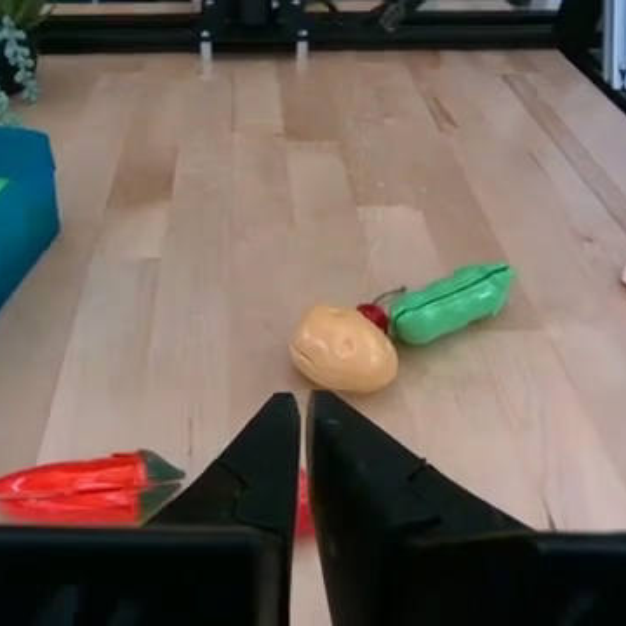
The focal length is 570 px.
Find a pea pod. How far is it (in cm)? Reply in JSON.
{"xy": [432, 312], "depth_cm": 30.5}
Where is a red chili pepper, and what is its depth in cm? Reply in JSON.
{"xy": [131, 470], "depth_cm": 23.7}
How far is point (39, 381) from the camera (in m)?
0.31
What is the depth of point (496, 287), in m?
0.32
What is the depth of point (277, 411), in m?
0.09
